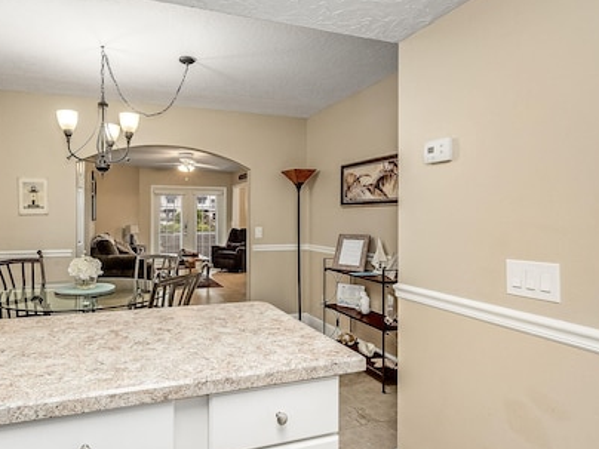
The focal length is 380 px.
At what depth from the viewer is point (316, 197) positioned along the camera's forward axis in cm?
457

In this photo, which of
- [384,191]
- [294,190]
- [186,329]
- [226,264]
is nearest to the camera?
[186,329]

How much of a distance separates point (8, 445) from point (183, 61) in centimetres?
271

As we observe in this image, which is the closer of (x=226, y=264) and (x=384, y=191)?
(x=384, y=191)

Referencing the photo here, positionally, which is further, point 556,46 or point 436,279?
point 436,279

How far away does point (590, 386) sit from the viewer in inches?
55.4

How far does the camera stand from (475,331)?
1749 millimetres

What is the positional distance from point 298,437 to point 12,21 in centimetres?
275

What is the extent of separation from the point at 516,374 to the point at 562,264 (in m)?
0.45

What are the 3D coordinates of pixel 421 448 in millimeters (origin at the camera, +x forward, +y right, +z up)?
(1998, 563, -1081)

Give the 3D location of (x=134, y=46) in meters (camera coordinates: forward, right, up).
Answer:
(2.51, -1.19, 1.27)

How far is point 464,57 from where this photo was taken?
177cm

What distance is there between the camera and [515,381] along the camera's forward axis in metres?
1.60

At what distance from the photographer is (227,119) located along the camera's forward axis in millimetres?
4227

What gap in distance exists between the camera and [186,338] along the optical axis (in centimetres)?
119

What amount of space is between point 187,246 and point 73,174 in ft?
20.0

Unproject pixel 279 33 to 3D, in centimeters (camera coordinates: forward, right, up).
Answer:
(250, -15, 128)

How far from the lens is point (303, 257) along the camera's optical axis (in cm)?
473

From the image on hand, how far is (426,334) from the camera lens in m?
1.98

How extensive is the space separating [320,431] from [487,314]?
927mm

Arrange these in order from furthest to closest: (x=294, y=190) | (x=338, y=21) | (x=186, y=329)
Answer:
(x=294, y=190), (x=338, y=21), (x=186, y=329)

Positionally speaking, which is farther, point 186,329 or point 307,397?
point 186,329

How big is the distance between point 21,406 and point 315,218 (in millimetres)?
3965
